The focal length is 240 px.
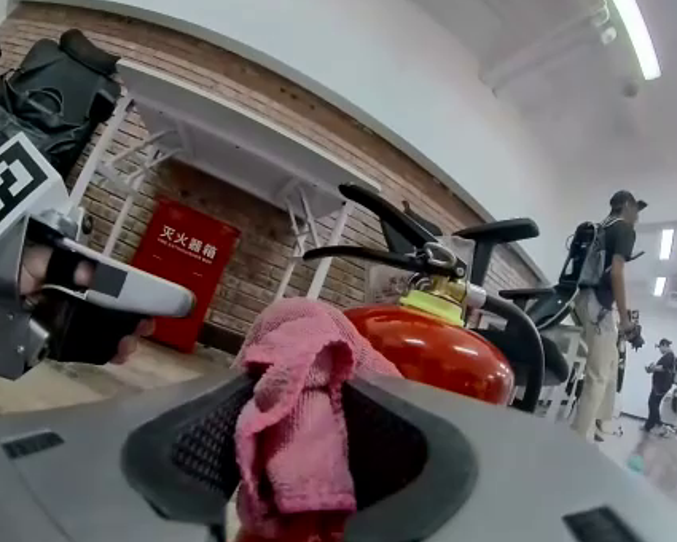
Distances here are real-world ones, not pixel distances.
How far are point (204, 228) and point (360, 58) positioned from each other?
4.634 feet

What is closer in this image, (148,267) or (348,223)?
(148,267)

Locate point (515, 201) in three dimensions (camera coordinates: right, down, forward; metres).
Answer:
(1.618, -0.586, 1.939)

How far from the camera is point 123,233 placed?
796mm

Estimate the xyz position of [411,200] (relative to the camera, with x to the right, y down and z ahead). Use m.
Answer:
(0.478, -0.446, 1.503)

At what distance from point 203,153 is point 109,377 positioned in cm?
76.0

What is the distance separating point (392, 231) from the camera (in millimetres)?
1052

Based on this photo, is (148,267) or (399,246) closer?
(148,267)

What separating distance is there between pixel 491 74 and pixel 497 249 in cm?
167.4

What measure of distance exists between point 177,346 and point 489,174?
7.655 feet

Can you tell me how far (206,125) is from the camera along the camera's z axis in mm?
524

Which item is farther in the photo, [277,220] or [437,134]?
[437,134]

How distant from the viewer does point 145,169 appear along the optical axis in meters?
0.655

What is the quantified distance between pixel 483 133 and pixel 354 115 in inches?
50.05

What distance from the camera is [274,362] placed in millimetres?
94

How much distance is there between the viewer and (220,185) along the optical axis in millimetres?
973

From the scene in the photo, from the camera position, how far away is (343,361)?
0.105m

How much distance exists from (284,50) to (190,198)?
972 millimetres

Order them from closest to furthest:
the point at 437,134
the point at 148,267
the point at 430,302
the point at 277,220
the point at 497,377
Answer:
the point at 497,377
the point at 430,302
the point at 148,267
the point at 277,220
the point at 437,134

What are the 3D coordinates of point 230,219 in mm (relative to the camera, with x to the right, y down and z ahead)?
(-490, -233, 1006)

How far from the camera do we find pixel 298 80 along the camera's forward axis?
1091 mm

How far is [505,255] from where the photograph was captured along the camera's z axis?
2.025 metres

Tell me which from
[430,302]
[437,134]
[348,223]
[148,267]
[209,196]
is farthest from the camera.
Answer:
[437,134]
